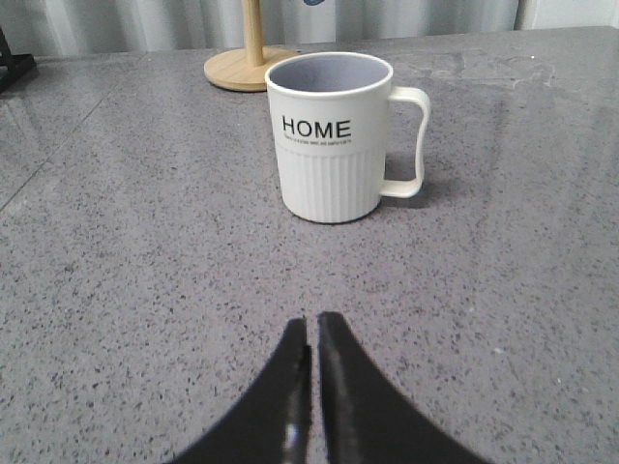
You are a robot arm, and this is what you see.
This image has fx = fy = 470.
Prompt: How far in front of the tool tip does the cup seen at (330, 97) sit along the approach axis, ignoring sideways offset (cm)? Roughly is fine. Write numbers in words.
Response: Nineteen centimetres

